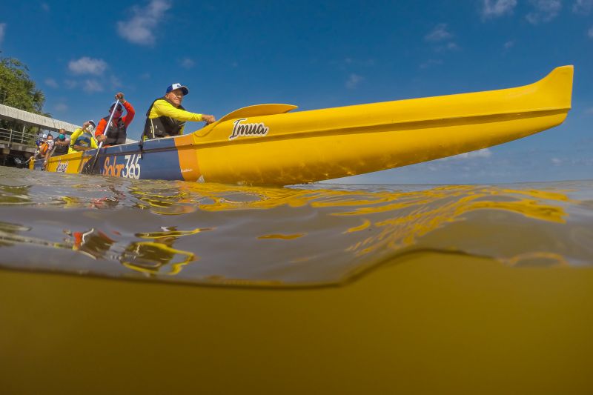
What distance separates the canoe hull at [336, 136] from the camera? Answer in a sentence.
The photo places the canoe hull at [336, 136] at a depth of 13.0 feet.

